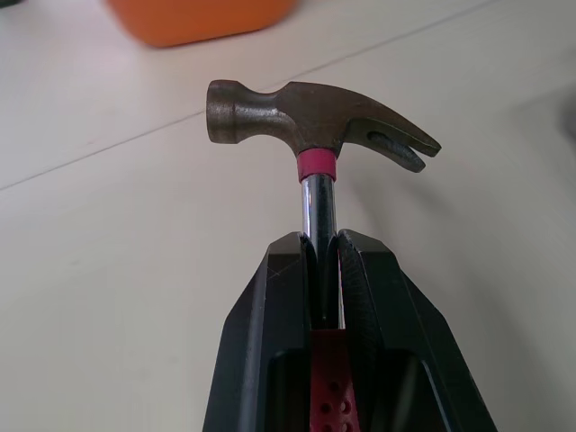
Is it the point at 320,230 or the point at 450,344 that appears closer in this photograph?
the point at 450,344

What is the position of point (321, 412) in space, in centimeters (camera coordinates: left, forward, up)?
(-0.7, 7.9, -4.4)

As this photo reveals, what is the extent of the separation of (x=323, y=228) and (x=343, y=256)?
0.01m

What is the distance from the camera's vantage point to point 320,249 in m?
0.10

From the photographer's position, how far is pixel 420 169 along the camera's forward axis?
0.12m

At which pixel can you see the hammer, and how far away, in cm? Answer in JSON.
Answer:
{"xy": [318, 118], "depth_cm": 11.0}

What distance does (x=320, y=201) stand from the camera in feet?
0.34

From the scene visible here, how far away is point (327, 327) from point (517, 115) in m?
0.20

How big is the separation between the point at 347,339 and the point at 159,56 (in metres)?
0.29

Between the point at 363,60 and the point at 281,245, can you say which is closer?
the point at 281,245

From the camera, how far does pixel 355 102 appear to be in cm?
11.2

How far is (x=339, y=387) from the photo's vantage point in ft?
0.26

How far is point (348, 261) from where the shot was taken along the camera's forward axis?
0.08 metres

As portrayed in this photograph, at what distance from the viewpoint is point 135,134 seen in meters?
0.25

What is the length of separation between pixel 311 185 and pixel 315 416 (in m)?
0.06

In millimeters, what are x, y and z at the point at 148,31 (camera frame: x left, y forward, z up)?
(113, 284, 148)

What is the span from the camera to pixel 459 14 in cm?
26.4

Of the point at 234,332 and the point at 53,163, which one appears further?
the point at 53,163
